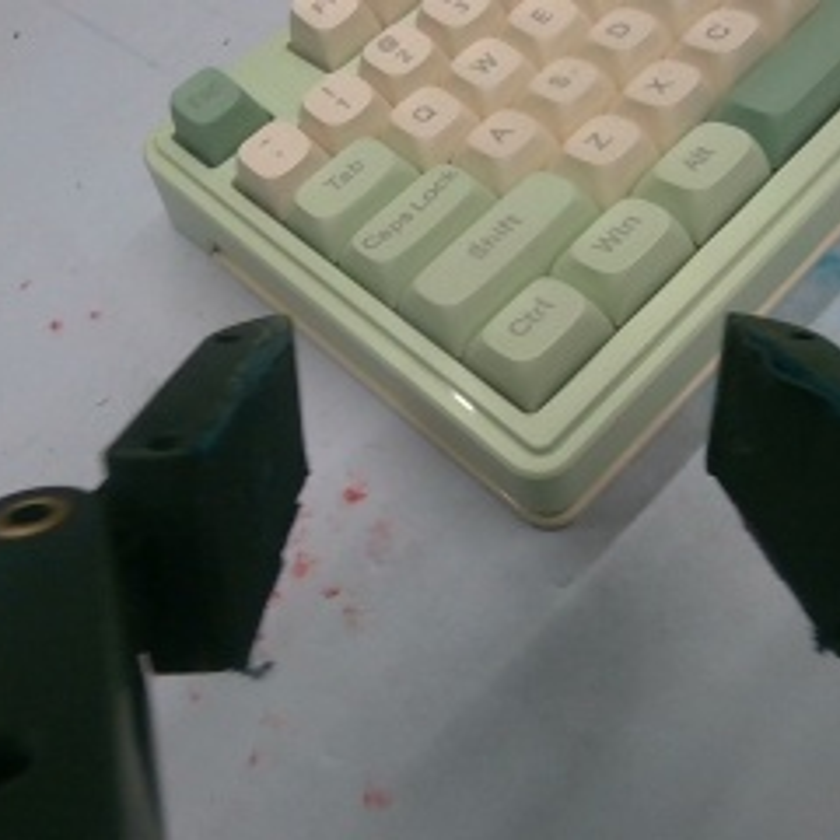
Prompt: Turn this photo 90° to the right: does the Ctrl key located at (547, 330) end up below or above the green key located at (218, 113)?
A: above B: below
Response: B

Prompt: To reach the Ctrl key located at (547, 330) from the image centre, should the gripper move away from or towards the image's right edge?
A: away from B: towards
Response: B

